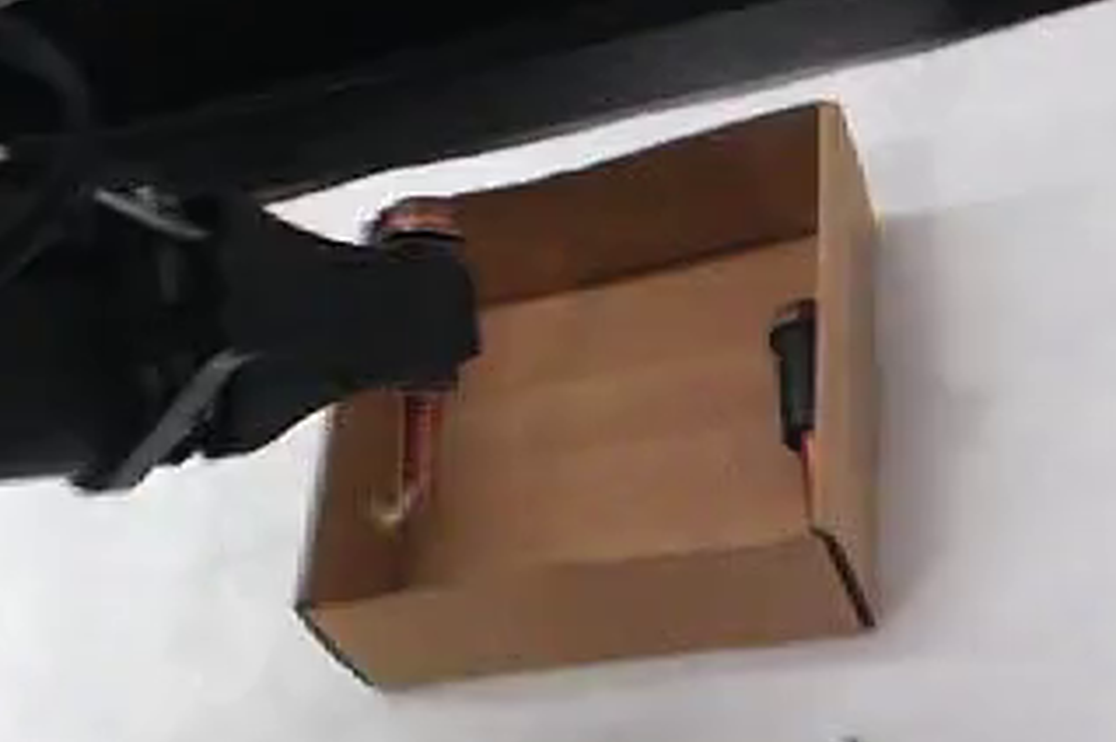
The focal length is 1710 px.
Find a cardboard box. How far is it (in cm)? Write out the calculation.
Pixel: (620, 512)
Edges: (330, 429), (872, 365)
Size in the image = √((872 - 330)² + (429 - 365)²) = 546 px
Physical size ≈ 16.1 cm
Distance = focal length × physical size / size in the image = 1710 × 16.1 / 546 = 50.4 cm
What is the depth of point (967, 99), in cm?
53.6
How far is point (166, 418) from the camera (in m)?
0.39
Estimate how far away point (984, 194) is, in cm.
51.4
